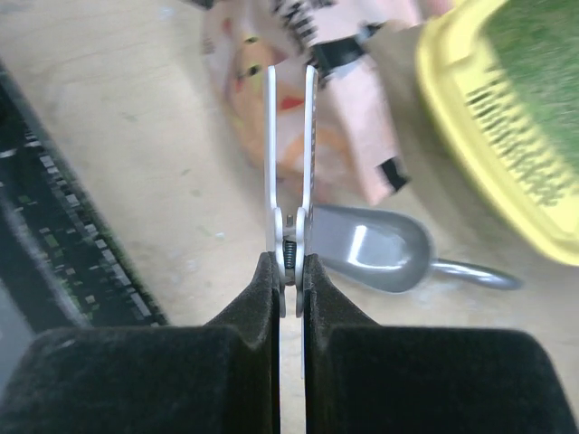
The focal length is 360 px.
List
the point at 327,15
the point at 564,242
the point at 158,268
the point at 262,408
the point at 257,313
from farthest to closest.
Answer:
the point at 158,268
the point at 564,242
the point at 327,15
the point at 257,313
the point at 262,408

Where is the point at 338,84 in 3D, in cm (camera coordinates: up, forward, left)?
(8.7, 22.5, -2.7)

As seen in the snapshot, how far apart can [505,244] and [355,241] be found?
16.9 cm

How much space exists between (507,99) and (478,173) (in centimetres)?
7.0

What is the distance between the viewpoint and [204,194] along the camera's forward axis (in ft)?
1.270

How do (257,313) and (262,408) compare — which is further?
(257,313)

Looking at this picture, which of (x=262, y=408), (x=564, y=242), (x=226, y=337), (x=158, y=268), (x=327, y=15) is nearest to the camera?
(x=226, y=337)

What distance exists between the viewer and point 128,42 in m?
0.389

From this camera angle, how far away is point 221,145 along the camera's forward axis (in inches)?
15.30

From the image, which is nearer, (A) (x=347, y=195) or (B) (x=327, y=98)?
(B) (x=327, y=98)

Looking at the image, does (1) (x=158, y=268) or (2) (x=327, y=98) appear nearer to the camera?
(2) (x=327, y=98)

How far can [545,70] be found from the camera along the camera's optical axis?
1.277 feet

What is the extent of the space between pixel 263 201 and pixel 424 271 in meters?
0.182

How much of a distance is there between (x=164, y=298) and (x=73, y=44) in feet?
0.976

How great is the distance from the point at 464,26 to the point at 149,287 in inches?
15.44

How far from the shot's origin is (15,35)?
38.6cm

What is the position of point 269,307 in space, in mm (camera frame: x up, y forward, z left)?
(-21, 89, 7)

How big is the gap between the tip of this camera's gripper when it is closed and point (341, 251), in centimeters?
23.4

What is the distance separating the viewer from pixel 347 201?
1.278 ft

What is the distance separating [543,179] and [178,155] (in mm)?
354

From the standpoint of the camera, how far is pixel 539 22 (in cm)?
39.0

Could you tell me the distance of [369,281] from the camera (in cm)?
36.2

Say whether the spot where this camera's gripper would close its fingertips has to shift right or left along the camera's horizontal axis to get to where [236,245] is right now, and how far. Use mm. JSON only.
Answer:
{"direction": "left", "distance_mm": 63}

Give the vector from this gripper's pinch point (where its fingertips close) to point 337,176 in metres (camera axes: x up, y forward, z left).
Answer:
(0.049, 0.116, -0.033)

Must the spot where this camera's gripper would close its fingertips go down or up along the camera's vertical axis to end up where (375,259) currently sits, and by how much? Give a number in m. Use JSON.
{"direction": "down", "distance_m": 0.026}

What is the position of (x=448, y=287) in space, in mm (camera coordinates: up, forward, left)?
(-73, 391, -169)

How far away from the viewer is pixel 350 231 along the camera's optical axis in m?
0.384
